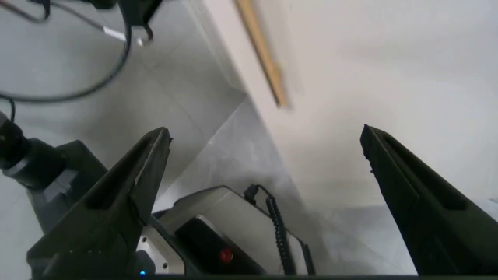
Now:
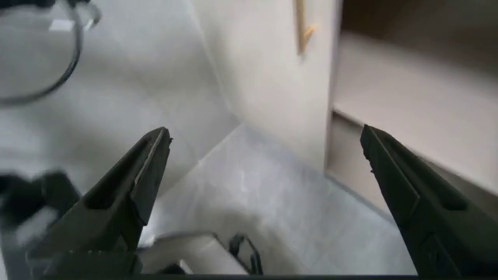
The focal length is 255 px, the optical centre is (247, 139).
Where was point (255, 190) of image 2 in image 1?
[265, 157]
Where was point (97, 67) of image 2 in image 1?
[99, 48]
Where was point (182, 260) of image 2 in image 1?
[201, 215]
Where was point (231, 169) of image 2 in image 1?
[240, 142]
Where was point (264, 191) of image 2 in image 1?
[274, 156]
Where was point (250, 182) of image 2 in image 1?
[259, 150]
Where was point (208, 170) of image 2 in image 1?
[218, 147]
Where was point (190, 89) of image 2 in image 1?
[188, 66]
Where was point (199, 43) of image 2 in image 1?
[190, 19]
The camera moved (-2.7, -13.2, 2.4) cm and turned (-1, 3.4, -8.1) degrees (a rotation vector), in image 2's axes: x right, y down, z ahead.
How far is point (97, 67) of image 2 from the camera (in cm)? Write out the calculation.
In image 1: (99, 48)
Lens distortion: small
With the camera's turn undone = (99, 48) rotated by (1, -3.4, 8.1) degrees = (92, 18)
Shift in y = 18 − 67 = -49 px
Pixels from centre = 18 − 139 = -121 px
Depth = (focal length × move down − pixels from centre × move ahead) / shift = (255 × (-13.2) − (-121) × 2.4) / (-49) = (-3366 − (-290.4)) / (-49) = -3075.6 / (-49) = 62.8 cm
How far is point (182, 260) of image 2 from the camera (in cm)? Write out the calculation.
In image 1: (201, 215)
Lens distortion: small
With the camera's turn undone = (201, 215) rotated by (1, -3.4, 8.1) degrees = (175, 203)
Shift in y = 203 − 260 = -57 px
Pixels from centre = 203 − 139 = 64 px
Depth = (focal length × move down − pixels from centre × move ahead) / shift = (255 × (-13.2) − 64 × 2.4) / (-57) = (-3366 − 153.6) / (-57) = -3519.6 / (-57) = 61.7 cm
